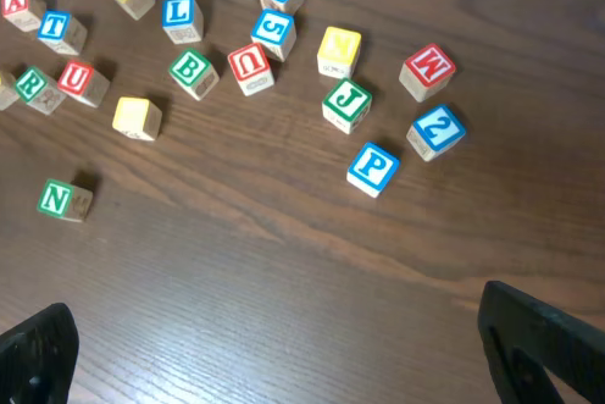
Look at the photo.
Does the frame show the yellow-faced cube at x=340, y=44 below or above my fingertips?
above
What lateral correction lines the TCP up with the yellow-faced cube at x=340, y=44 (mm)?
62 mm to the right
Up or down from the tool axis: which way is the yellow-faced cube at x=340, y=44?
up
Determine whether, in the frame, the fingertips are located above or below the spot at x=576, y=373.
above
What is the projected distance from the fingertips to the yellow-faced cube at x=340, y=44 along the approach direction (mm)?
280 mm
